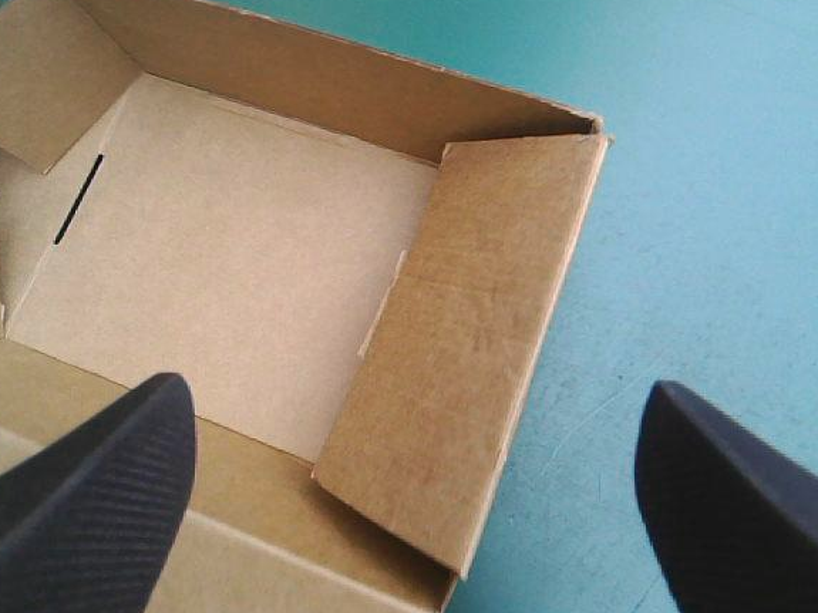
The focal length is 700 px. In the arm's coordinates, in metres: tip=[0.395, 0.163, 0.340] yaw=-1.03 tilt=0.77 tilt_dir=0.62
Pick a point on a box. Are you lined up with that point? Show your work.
Box: pixel (320, 225)
Where the gripper would land, going straight down: (445, 502)
Error right in the picture ~ -0.071 m
Error up in the picture ~ 0.149 m
Picture right, in the arm's axes = (cos(yaw), sin(yaw)) = (cos(-1.03), sin(-1.03)) = (0.515, -0.857)
Picture up, in the arm's axes = (-sin(yaw), cos(yaw)) = (0.857, 0.515)
Move = error right * picture right + error up * picture up = -0.071 * (0.515, -0.857) + 0.149 * (0.857, 0.515) = (0.091, 0.138) m
New position = tip + move = (0.395, 0.163) + (0.091, 0.138) = (0.486, 0.301) m
Distance to move = sqrt(0.091**2 + 0.138**2) = 0.165 m
Lined up (within 0.02 m)? 0.165 >= 0.02, so no
